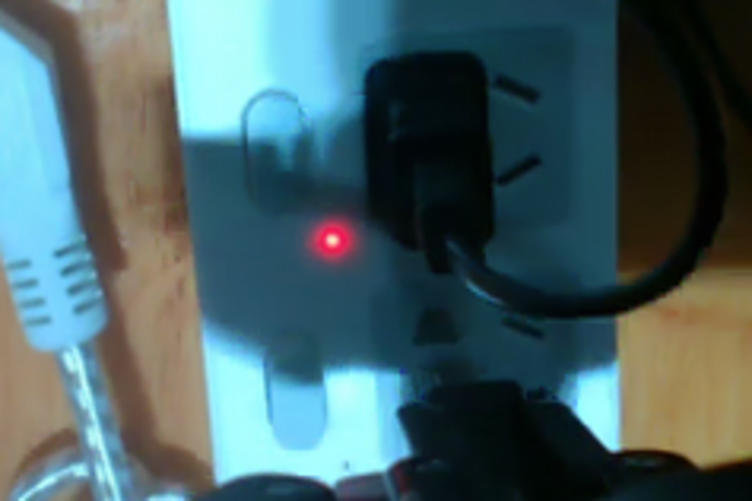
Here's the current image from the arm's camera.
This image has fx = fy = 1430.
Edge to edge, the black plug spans 0.019 meters.
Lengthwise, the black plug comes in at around 0.033 meters.
